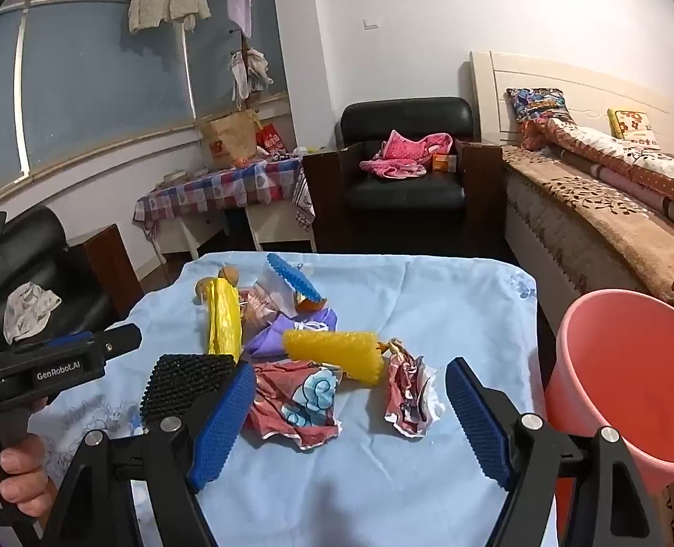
Input: I want to know how far the surface at (282, 369) is from the camera. Give it in centimetres. Leave out the unit.
Output: 22.1
Input: Which is closer: the surface at (97, 267), the surface at (320, 110)?
Output: surface at (97, 267)
Input: Give an estimate of the distance between the surface at (97, 267) and the surface at (543, 219). Give it in centimetres. Leave out the unit.
Output: 155.7
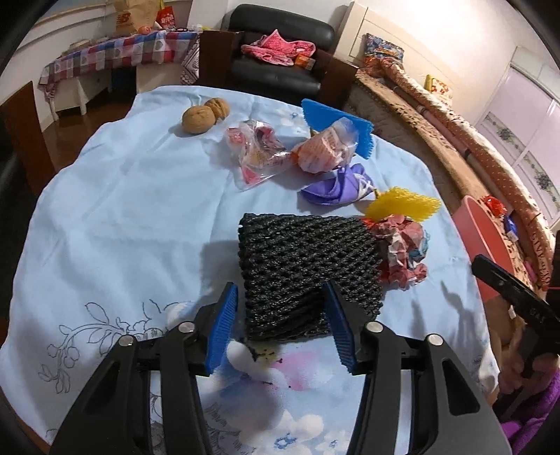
Input: I want to know how far the surface at (380, 202) is from the camera. Give it in centimetres. Leave out the unit.
Output: 18.9
Input: Which is closer: the surface at (153, 141), the surface at (274, 262)?
Output: surface at (274, 262)
Input: Give an estimate of the distance between the surface at (220, 352) and the surface at (245, 155). Give it in centimetres. Leave out the unit.
Output: 17.0
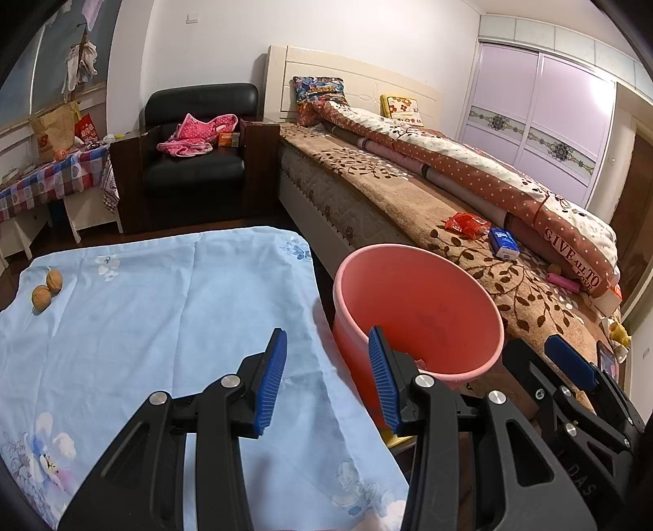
Input: I want to know how far the surface at (440, 99) is from the camera. Give it in centimetres. Leave out the unit.
Output: 198.5
Input: Which is closer: the surface at (488, 388), the surface at (469, 155)?
Output: surface at (488, 388)
Input: Give an estimate of the distance between the surface at (440, 99) and the surface at (367, 314). Give it in centimetres. Leave out the unit.
Output: 268.4
